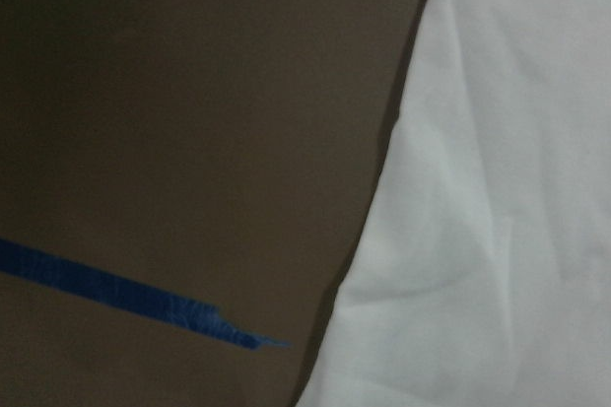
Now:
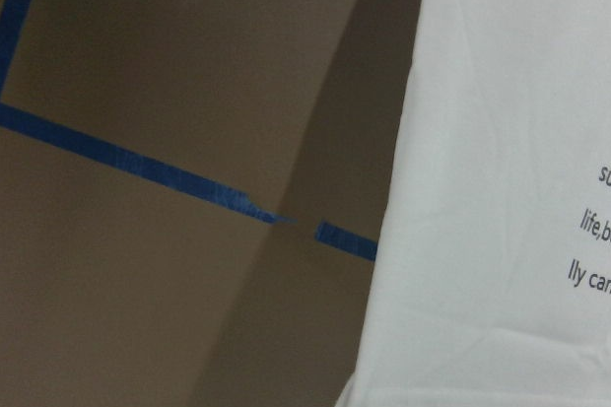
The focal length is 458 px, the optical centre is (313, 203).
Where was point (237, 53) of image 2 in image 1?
[198, 107]
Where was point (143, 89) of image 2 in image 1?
[61, 163]
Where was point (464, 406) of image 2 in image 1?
out of view
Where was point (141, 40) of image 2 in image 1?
[56, 94]
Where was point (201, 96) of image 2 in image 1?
[146, 170]
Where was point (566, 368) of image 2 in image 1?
out of view
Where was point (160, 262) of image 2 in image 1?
out of view
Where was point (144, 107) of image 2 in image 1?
[63, 190]
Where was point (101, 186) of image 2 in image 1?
[2, 306]
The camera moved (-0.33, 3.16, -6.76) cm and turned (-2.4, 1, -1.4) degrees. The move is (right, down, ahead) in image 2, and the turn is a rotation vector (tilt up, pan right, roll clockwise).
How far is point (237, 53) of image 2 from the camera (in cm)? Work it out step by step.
In image 1: (198, 107)
Lens distortion: small
Without the rotation = (198, 107) rotated by (2.4, -1, 1.4) degrees = (191, 83)
Disparity in x = 191 - 237 = -46 px
Pixels from centre = 191 - 313 = -122 px
Depth = (focal length * move right - pixels from centre * move ahead) / disparity = (458 * (-0.33) - (-122) * (-6.76)) / (-46) = (-151.14 - 824.72) / (-46) = -975.86 / (-46) = 21.2 cm
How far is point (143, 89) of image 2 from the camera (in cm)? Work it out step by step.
In image 1: (61, 163)
Lens distortion: small
Without the rotation = (61, 163) rotated by (2.4, -1, 1.4) degrees = (51, 137)
Disparity in x = 51 - 143 = -92 px
Pixels from centre = 51 - 313 = -262 px
Depth = (focal length * move right - pixels from centre * move ahead) / disparity = (458 * (-0.33) - (-262) * (-6.76)) / (-92) = (-151.14 - 1771.12) / (-92) = -1922.26 / (-92) = 20.9 cm
